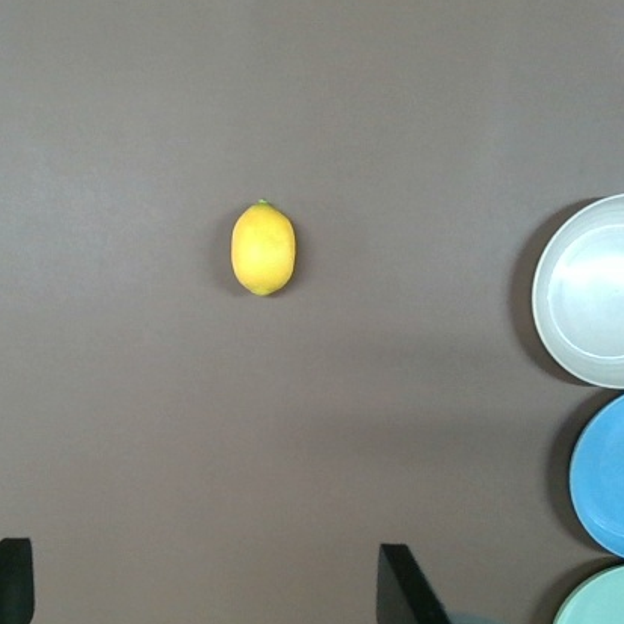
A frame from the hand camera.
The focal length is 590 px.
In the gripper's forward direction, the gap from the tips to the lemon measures 40 cm.
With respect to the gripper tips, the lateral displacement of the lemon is 3 cm to the right.
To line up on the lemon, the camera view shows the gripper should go up.
